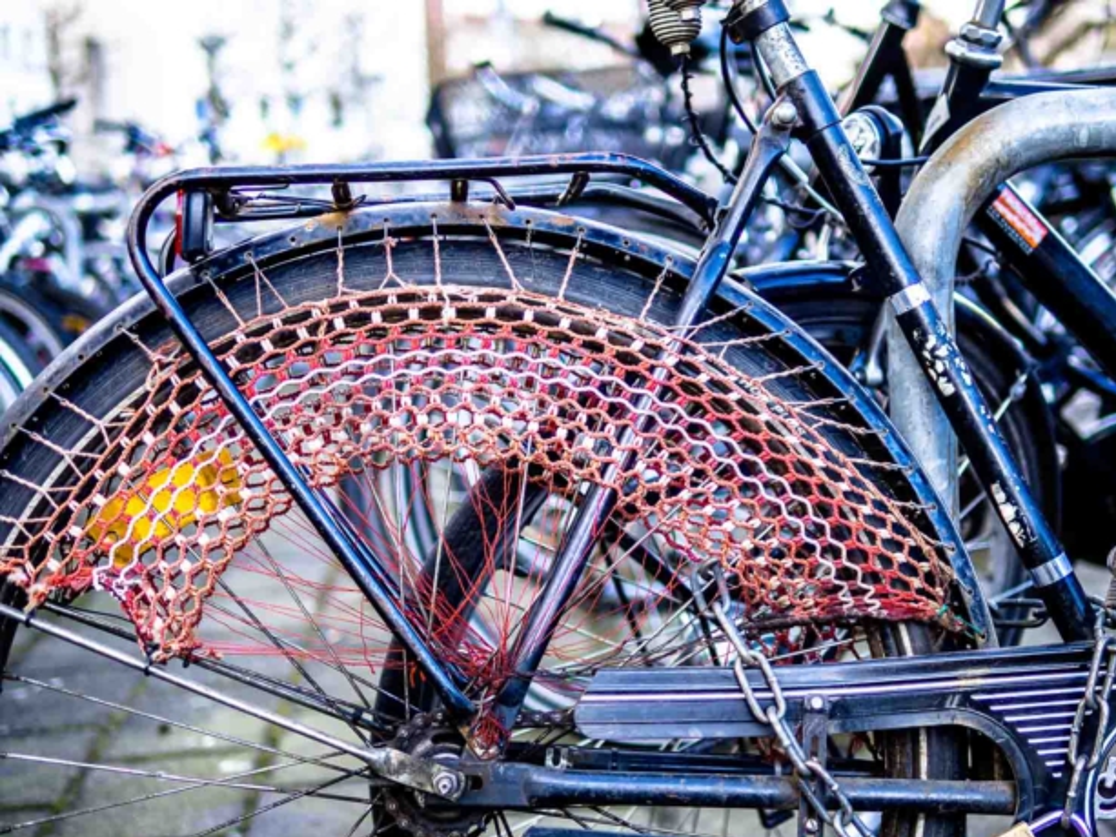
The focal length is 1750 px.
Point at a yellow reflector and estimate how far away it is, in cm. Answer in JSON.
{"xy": [166, 504], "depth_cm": 108.3}
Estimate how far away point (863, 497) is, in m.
1.164
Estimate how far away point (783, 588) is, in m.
1.150
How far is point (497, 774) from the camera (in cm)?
111.4
